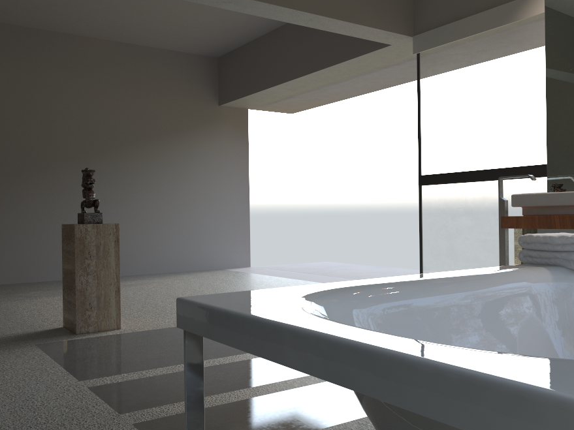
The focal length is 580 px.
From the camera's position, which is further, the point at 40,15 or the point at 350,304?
the point at 40,15

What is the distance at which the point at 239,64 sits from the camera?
7716 mm

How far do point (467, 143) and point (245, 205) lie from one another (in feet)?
10.4

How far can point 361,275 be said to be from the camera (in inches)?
277

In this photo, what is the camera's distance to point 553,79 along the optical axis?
4.12m

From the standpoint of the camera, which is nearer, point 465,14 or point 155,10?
point 465,14

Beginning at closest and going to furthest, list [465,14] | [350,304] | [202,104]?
[350,304], [465,14], [202,104]

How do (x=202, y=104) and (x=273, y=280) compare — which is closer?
(x=273, y=280)

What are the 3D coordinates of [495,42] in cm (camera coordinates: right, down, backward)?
(366, -304, -1026)

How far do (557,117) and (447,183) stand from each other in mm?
1112

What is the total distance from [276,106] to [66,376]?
6124 millimetres

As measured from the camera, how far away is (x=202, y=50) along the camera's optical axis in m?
7.84

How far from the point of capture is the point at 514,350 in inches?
80.0

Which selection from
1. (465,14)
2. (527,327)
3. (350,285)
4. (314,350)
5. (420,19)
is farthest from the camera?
(420,19)

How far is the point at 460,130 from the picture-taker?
294 inches

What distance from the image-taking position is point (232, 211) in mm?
8306

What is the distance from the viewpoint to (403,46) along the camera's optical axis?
17.9 ft

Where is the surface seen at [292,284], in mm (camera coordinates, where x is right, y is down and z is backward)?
(55, 746, -6236)

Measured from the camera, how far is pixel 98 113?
7.22 metres

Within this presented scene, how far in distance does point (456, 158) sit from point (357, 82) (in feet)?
5.75

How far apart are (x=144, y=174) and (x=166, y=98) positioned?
108 cm

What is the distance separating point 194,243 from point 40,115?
2.53 m

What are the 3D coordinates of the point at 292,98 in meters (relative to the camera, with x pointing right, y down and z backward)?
(0.07, -1.56, -7.79)
